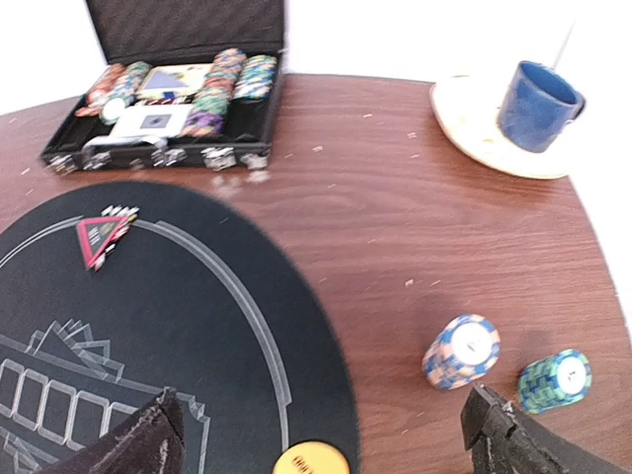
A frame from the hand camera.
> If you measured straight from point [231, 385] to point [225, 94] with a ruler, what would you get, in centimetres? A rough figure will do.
Around 30 cm.
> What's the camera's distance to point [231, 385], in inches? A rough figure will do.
Approximately 9 in.
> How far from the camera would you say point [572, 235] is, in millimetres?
Roughly 299 mm from the viewpoint.
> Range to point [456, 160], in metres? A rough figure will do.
That's 0.35 m.
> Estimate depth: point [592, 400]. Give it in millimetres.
Close to 203 mm.
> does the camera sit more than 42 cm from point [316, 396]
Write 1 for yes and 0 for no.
0
